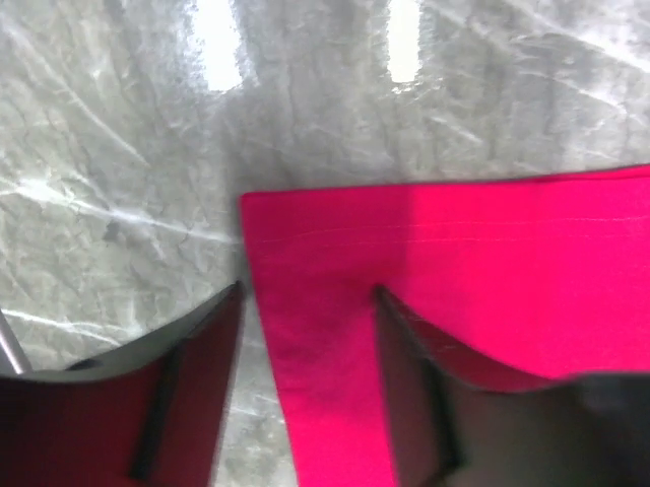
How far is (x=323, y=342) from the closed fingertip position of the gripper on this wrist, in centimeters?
2.7

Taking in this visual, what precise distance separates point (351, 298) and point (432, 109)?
0.073 meters

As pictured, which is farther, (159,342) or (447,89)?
(447,89)

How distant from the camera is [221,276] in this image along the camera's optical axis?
149 mm

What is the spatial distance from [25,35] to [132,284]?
0.085 meters

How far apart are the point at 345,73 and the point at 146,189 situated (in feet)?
0.246

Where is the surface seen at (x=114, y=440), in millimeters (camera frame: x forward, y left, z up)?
(62, 33, -31)

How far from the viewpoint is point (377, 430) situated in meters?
0.189

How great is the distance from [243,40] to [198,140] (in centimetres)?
3.3

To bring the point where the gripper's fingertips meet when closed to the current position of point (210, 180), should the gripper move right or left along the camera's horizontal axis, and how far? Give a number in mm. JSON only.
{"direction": "left", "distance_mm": 31}

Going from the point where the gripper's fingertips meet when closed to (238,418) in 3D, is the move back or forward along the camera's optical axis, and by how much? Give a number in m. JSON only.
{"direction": "forward", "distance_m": 0.037}

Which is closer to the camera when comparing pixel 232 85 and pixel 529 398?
pixel 529 398

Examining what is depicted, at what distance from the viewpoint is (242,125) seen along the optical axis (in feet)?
0.404

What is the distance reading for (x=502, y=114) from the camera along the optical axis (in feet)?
0.397

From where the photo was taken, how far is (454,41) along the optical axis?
112 mm

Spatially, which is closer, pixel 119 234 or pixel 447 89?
pixel 447 89

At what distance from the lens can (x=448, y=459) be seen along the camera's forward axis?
0.065 m

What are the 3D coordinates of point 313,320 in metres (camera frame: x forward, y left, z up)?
(0.158, 0.004, -0.029)

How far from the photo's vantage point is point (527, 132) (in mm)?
124

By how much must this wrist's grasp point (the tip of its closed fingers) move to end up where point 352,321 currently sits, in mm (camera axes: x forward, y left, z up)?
(9, -18, -12)

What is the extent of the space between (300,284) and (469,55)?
3.68 inches

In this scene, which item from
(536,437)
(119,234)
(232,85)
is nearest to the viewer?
(536,437)

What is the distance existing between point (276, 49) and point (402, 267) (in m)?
0.084

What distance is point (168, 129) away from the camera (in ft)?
0.406

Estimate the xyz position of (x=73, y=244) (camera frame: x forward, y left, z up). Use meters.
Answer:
(0.143, 0.091, 0.001)

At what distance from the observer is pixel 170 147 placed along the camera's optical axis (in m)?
0.126

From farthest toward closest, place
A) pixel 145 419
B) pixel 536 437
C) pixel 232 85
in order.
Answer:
pixel 232 85 > pixel 145 419 > pixel 536 437
